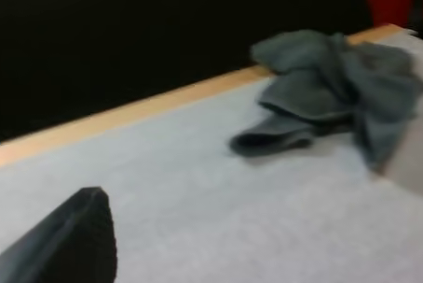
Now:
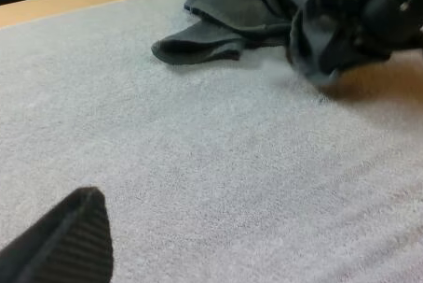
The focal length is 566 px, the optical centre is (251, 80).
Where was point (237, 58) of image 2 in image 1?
[309, 146]
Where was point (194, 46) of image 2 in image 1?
[267, 138]
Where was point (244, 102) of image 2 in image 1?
[318, 189]
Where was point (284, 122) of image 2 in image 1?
[360, 207]
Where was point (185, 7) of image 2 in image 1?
[258, 103]
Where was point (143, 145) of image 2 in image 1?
[222, 237]
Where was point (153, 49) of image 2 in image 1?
[228, 144]
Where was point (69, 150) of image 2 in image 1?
[152, 245]
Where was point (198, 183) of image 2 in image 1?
[277, 273]
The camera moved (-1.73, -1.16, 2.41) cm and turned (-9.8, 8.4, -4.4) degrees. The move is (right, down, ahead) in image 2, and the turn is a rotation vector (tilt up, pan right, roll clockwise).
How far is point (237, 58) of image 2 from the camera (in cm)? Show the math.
In image 1: (309, 146)
Lens distortion: small
Without the rotation = (309, 146) rotated by (9.8, -8.4, 4.4) degrees = (224, 50)
Shift in x = 224 − 237 = -13 px
Pixels from centre = 224 − 251 = -27 px
Depth = (focal length × move right − pixels from centre × move ahead) / shift = (566 × (-1.73) − (-27) × 2.41) / (-13) = (-979.18 − (-65.07)) / (-13) = -914.11 / (-13) = 70.3 cm
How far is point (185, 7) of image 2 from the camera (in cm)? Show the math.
In image 1: (258, 103)
Lens distortion: small
Without the rotation = (258, 103) rotated by (9.8, -8.4, 4.4) degrees = (176, 3)
Shift in x = 176 − 185 = -9 px, too small to triangulate
Depth by eye ≈ 77.5 cm
